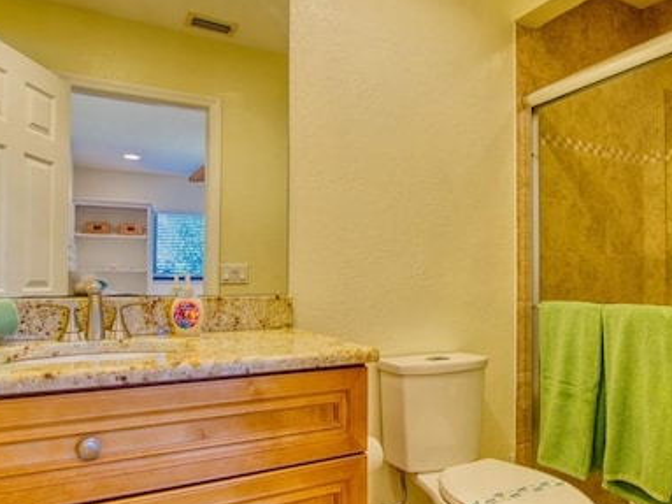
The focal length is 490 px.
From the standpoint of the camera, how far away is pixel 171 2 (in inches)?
57.8

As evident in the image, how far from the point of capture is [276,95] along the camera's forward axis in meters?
1.56

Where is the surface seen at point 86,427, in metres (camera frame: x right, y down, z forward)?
(-0.38, 0.27, 0.76)

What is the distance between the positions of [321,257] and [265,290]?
21 cm

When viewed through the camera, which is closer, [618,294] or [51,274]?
[51,274]

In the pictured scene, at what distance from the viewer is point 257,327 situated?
145cm

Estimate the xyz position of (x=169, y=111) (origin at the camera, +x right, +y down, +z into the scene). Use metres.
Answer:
(-0.46, -0.39, 1.45)

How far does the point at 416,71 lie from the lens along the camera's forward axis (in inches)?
69.8

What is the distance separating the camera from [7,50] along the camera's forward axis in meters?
1.29

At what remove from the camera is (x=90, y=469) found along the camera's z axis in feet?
2.48

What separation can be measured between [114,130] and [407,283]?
100 cm

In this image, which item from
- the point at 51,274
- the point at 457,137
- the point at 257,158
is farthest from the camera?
the point at 457,137

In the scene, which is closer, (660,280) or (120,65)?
(120,65)

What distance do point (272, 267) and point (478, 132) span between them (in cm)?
96

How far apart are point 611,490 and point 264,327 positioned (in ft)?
4.16

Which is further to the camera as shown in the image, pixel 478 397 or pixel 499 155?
pixel 499 155

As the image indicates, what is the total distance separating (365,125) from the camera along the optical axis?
1668mm

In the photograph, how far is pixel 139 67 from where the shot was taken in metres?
1.42

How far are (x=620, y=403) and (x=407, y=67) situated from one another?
1336 millimetres

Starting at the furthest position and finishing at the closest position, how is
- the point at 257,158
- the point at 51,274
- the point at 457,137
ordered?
1. the point at 457,137
2. the point at 257,158
3. the point at 51,274

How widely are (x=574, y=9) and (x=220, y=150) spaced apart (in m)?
1.69

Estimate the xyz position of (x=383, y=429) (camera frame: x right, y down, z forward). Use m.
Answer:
(0.16, 0.60, 1.61)

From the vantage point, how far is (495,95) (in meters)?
1.92
